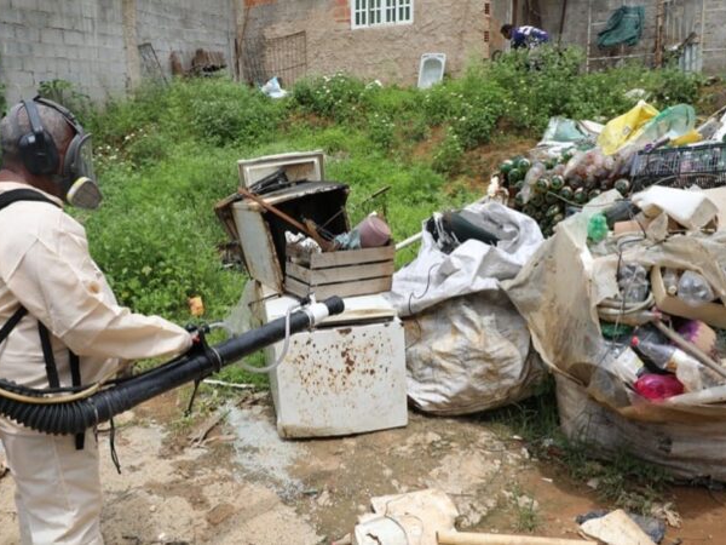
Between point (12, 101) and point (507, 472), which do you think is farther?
point (12, 101)

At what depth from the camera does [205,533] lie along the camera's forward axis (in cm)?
279

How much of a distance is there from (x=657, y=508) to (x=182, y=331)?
2.30m

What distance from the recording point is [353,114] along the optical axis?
989 cm

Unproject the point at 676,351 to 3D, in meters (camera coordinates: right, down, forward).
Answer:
(1.33, 0.34, 2.78)

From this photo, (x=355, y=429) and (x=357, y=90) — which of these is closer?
(x=355, y=429)

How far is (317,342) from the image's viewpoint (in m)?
3.34

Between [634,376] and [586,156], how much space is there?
2934 mm

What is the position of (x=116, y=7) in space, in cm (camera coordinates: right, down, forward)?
(-412, -443, 1022)

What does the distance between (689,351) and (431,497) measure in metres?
1.28

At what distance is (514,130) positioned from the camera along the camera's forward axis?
28.3ft

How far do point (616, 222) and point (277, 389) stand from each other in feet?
7.10

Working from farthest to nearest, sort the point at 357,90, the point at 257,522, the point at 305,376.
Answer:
the point at 357,90
the point at 305,376
the point at 257,522

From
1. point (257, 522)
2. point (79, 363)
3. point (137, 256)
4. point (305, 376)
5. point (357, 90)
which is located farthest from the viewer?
point (357, 90)

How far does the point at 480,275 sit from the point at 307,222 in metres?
1.04

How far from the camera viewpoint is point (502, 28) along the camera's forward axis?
11.6m

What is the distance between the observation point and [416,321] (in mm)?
3681

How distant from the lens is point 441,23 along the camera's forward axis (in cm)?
1124

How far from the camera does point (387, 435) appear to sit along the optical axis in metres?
3.49

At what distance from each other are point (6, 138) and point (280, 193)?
191cm

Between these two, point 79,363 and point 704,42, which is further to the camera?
point 704,42

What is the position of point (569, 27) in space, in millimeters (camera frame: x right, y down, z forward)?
(4271, -5101, 13418)

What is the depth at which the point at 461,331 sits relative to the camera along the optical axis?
3.50 meters
